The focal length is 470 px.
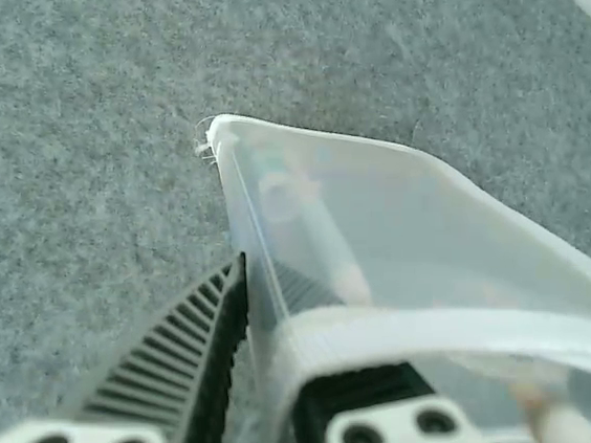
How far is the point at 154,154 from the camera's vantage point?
0.256 metres

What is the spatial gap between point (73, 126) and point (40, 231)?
0.057m

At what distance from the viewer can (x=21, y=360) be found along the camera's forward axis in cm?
23.1

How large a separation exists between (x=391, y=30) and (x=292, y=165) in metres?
0.121

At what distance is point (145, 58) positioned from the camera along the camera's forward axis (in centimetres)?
25.9

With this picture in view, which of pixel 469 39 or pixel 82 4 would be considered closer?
pixel 82 4

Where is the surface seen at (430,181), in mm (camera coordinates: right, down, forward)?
(86, -25, 301)

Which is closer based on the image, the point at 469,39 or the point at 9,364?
the point at 9,364

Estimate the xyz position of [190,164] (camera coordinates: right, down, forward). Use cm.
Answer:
(-5.8, -3.1, 26.1)

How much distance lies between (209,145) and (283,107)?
51 mm

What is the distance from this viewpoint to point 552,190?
1.101ft

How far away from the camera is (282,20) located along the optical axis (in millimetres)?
286

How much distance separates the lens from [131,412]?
0.267 ft

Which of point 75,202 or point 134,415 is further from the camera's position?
point 75,202

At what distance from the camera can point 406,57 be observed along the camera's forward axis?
309mm

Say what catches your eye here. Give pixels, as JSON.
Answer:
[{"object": "clear pouch", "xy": [403, 227]}]

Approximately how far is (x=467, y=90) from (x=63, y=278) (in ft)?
0.901

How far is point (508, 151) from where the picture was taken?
1.076ft
